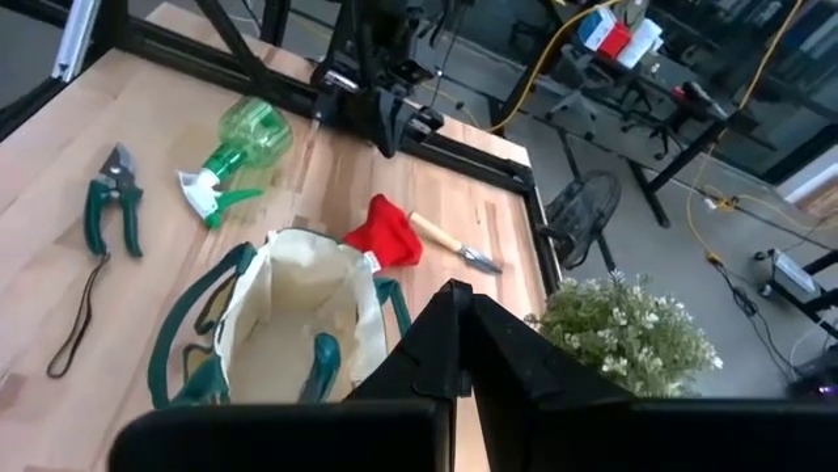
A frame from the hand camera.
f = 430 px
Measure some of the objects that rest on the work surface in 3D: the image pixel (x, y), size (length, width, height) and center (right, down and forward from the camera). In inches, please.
green pruning shears: [115, 178]; [6.5, 2.0, 0.7]; [-13.3, -1.4, 18.7] in
green spray bottle: [254, 134]; [6.3, 3.5, 3.1]; [-9.3, -3.7, 21.5] in

